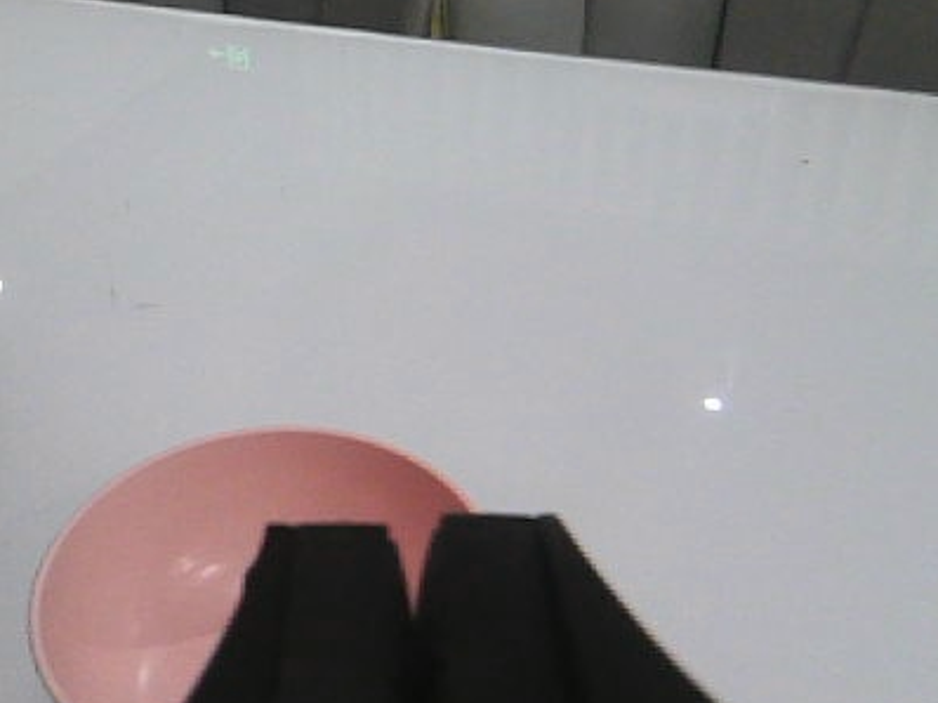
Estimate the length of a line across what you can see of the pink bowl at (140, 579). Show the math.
Real size: about 13.0 cm
Edges: (42, 674), (400, 451)
Apparent size = sqrt((400 - 42)^2 + (674 - 451)^2) = 422 px
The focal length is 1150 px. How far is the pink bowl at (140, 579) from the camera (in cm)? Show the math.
Depth = focal length * real size / apparent size = 1150 * 13.0 / 422 = 35.4 cm
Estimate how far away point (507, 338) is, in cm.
53.5
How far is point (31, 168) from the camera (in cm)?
68.1
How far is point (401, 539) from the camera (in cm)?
38.1
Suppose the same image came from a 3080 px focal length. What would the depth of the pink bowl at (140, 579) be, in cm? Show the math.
Depth = focal length * real size / apparent size = 3080 * 13.0 / 422 = 94.9 cm
